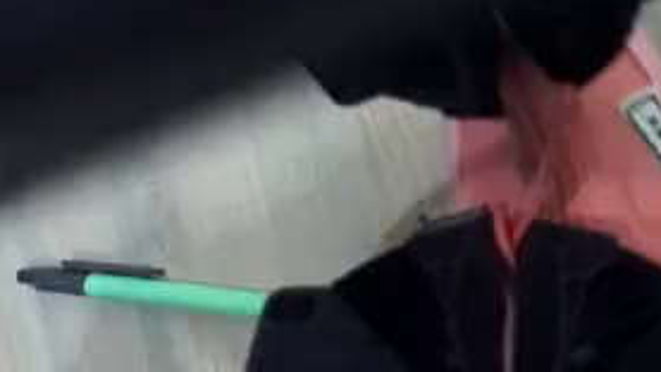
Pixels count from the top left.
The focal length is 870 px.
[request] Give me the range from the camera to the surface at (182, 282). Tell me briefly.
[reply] The camera sees the surface at (182, 282) at a depth of 0.375 m.
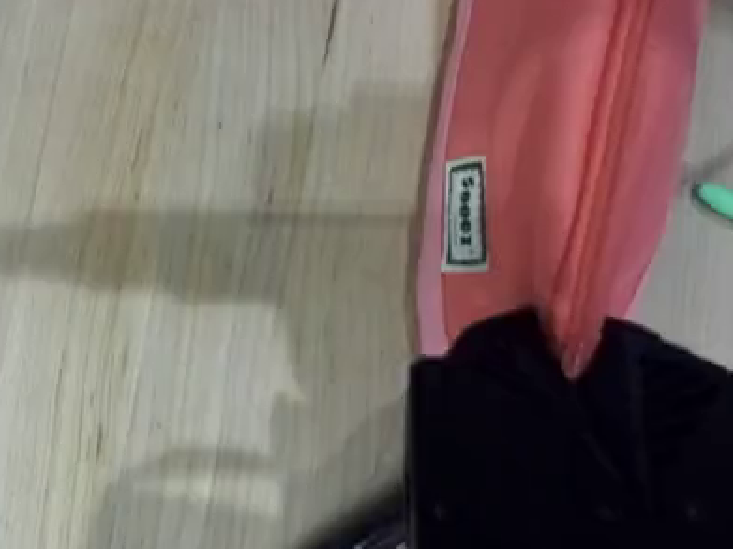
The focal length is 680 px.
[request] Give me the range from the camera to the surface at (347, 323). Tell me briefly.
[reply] The camera sees the surface at (347, 323) at a depth of 0.255 m.
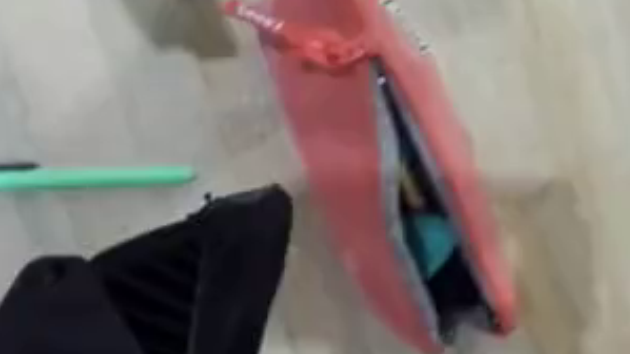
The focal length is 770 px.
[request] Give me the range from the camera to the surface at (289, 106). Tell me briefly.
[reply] The camera sees the surface at (289, 106) at a depth of 0.418 m.
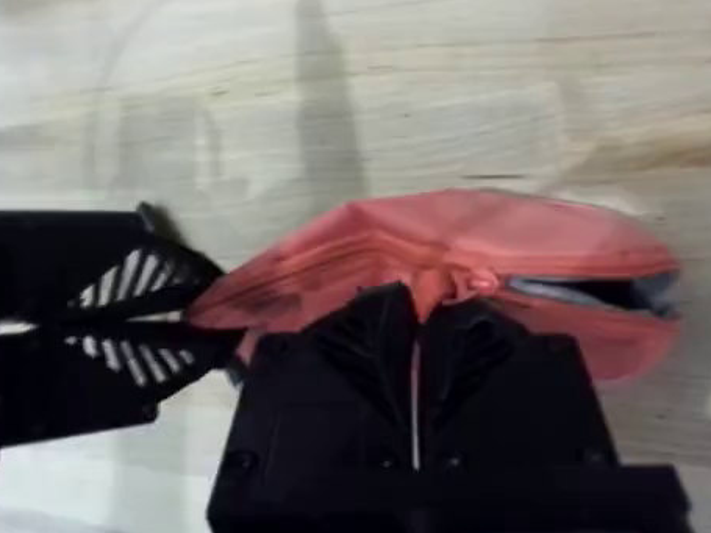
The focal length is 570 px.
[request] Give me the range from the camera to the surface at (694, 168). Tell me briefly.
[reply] The camera sees the surface at (694, 168) at a depth of 0.244 m.
